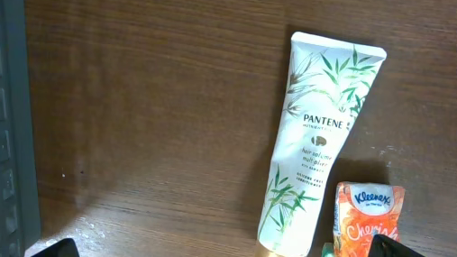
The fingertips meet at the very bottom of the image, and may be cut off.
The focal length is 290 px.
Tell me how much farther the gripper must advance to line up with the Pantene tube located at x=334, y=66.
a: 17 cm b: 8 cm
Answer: a
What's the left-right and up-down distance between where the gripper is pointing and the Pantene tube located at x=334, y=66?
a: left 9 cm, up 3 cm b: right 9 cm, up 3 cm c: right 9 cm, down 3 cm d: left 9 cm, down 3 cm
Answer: b
